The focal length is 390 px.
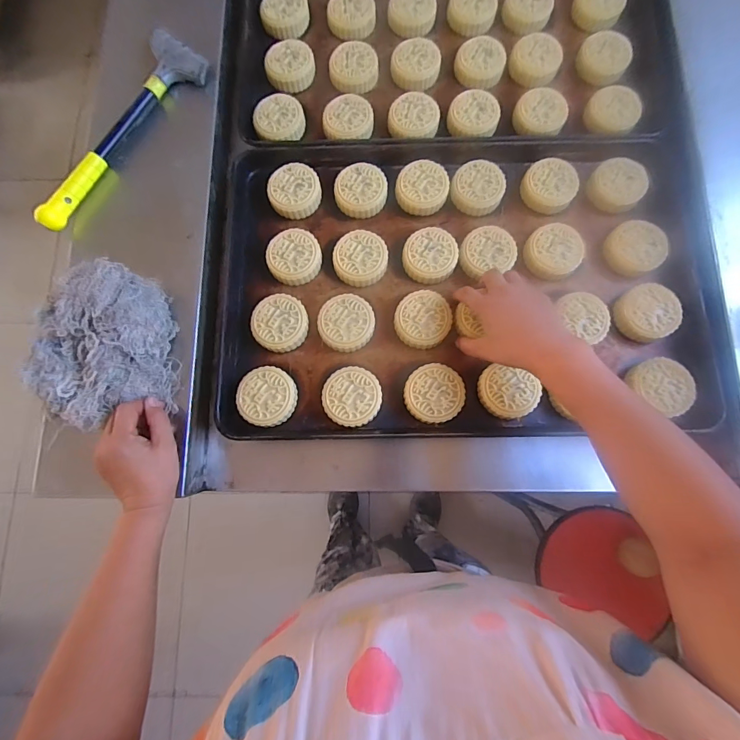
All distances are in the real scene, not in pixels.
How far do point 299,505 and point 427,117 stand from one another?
142.1 cm

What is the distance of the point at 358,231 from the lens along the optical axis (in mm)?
517

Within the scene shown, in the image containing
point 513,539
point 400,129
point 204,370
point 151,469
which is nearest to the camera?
point 151,469

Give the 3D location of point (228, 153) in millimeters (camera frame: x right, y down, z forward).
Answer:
(-212, -326, 586)

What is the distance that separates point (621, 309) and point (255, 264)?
480 mm

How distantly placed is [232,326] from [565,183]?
0.481m

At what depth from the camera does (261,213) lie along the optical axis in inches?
21.43

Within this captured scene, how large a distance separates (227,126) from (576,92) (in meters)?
0.520

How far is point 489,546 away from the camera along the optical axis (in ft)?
4.251

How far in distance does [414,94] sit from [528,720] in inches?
26.35

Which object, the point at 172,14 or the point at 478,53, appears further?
the point at 172,14

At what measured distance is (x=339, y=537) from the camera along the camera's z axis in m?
1.141

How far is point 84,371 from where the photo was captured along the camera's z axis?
1.399ft

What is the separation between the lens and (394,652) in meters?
0.257

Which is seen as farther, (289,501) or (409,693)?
(289,501)

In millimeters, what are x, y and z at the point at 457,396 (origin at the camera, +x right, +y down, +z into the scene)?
(104, 31, 465)

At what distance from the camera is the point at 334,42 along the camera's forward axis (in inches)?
23.61

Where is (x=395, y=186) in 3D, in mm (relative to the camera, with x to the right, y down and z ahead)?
(35, -253, 536)

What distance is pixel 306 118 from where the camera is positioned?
1.883 ft

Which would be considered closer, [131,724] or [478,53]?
[131,724]

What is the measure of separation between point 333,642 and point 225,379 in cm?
31.5

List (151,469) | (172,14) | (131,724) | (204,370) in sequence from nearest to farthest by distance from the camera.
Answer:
(131,724) → (151,469) → (204,370) → (172,14)

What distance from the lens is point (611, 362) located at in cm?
49.5
